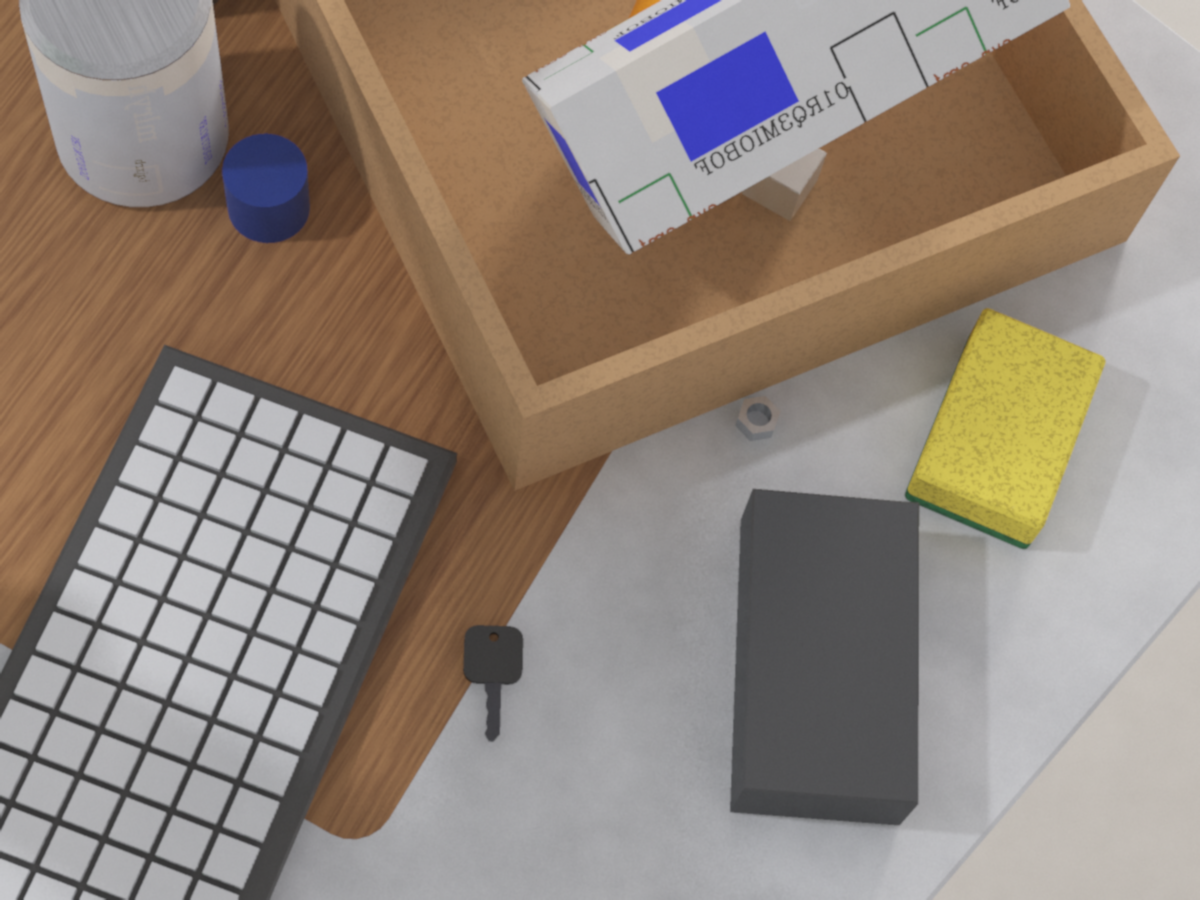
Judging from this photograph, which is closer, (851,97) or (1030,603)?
(851,97)

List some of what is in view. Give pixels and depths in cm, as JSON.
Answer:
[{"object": "key", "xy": [493, 666], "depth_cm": 89.8}, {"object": "box", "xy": [827, 659], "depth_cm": 87.6}]

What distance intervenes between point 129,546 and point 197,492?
0.04m

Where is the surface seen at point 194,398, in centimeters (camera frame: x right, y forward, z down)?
(-16.5, 91.7, -2.1)

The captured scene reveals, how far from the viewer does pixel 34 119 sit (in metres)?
0.98

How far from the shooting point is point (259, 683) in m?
0.88

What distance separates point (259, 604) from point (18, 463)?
12.2 cm

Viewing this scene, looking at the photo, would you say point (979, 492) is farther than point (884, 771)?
Yes

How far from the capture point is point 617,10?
40.30 inches

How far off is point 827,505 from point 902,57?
0.586ft

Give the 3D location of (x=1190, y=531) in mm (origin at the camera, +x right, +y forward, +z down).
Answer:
(249, 950, 34)

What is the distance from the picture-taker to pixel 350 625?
88.5cm

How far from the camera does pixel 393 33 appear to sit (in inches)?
39.72

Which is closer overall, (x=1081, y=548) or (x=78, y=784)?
(x=78, y=784)

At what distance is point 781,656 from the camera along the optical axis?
2.869 feet

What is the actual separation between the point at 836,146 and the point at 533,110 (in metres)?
0.14

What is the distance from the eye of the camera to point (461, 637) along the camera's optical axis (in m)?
0.91

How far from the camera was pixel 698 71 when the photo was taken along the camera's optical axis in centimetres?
85.7
